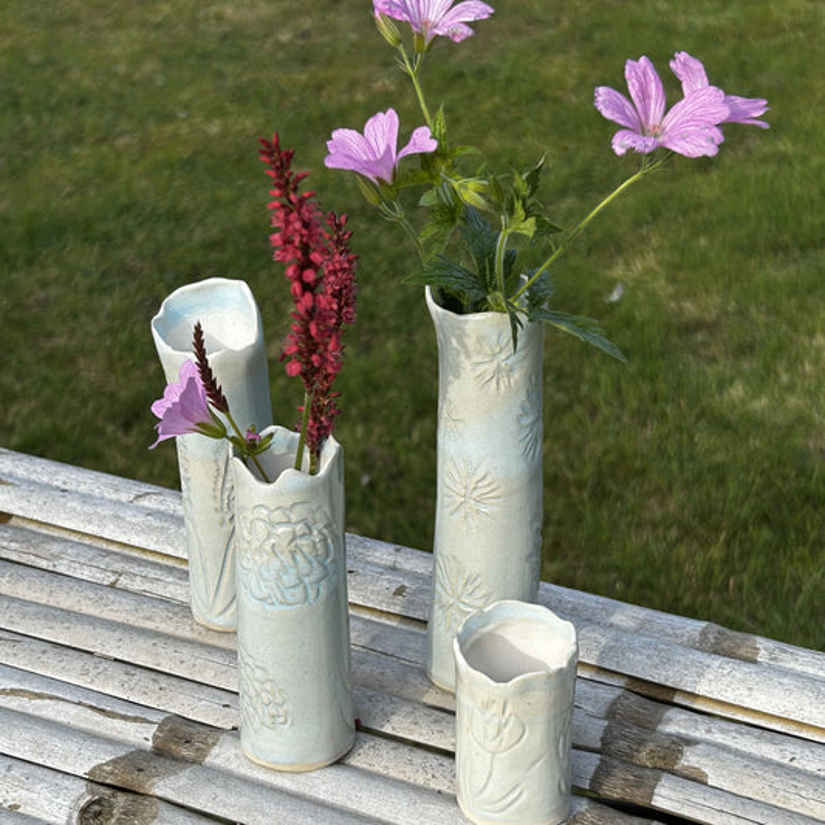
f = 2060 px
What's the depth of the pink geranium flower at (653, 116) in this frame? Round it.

It's about 65 centimeters away.

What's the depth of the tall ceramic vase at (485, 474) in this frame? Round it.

It's about 71 centimeters away.

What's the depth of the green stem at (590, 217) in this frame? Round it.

It's about 65 centimeters away.

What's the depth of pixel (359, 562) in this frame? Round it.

It's about 84 centimeters away.

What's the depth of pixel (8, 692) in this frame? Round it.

It's about 76 centimeters away.

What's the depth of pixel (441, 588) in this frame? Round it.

It's about 74 centimeters away.

